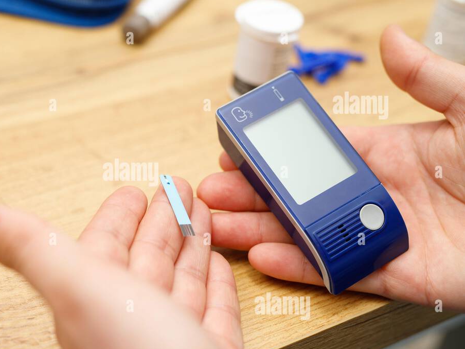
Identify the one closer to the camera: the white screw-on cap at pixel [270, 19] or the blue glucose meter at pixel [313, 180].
blue glucose meter
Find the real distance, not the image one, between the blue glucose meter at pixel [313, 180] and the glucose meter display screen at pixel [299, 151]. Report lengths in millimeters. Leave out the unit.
15
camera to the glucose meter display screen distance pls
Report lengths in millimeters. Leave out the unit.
382
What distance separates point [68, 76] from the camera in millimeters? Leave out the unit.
487
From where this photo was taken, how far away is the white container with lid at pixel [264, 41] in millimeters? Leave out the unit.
440
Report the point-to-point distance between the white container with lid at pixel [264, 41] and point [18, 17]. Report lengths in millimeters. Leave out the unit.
166
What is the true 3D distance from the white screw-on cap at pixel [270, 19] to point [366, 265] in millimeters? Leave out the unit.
140
